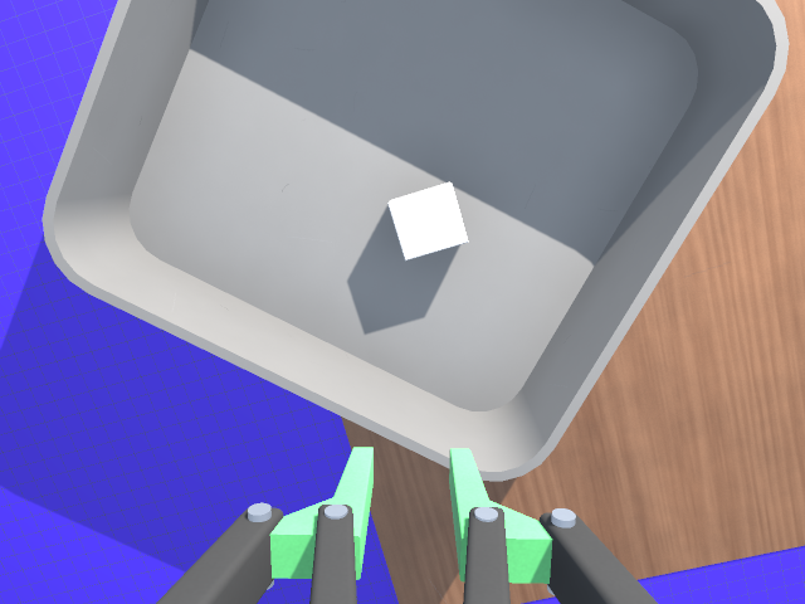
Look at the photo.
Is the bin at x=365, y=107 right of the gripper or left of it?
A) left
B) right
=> A
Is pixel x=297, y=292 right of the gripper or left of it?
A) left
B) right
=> A
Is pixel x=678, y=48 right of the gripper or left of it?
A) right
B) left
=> A
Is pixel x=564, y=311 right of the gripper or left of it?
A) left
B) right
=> B
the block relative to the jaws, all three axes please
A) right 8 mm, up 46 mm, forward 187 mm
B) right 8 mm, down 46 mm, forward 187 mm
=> A
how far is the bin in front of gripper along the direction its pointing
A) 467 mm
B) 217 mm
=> B
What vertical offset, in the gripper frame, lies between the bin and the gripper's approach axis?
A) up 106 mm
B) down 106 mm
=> A
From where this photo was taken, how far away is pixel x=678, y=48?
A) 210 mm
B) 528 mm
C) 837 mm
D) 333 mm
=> D
